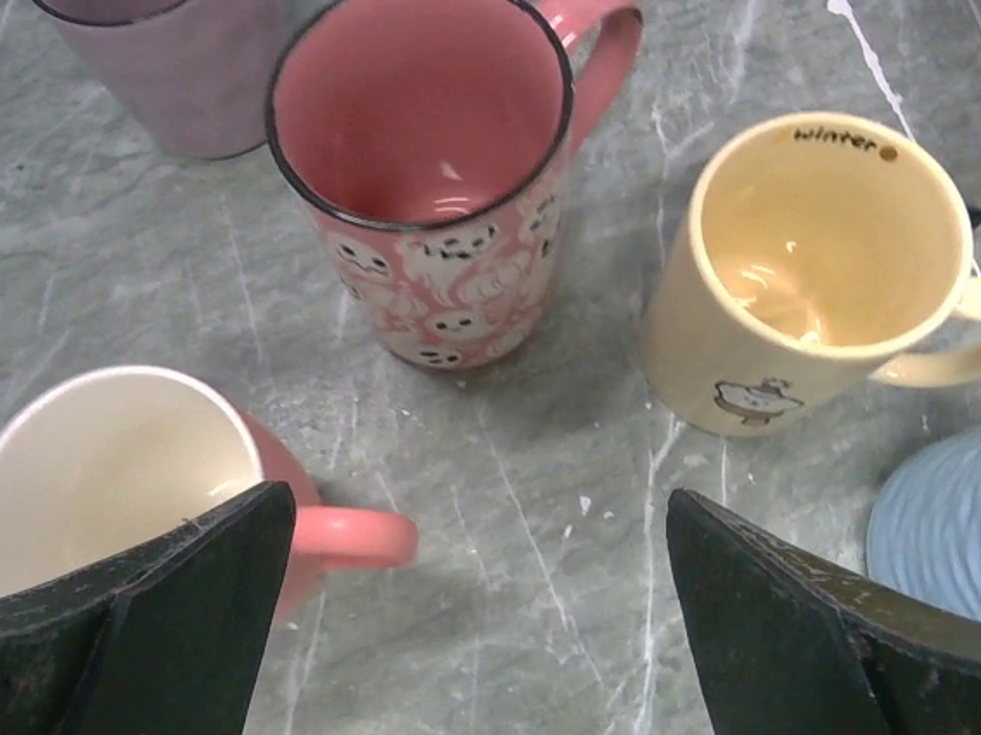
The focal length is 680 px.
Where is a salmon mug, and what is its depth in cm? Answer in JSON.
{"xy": [123, 453], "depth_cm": 21.8}
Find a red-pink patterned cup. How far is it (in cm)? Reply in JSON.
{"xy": [429, 121], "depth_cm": 24.4}
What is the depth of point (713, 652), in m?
0.118
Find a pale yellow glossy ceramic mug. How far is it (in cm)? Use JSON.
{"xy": [822, 251], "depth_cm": 25.1}
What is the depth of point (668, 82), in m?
0.323
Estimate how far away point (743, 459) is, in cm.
27.4
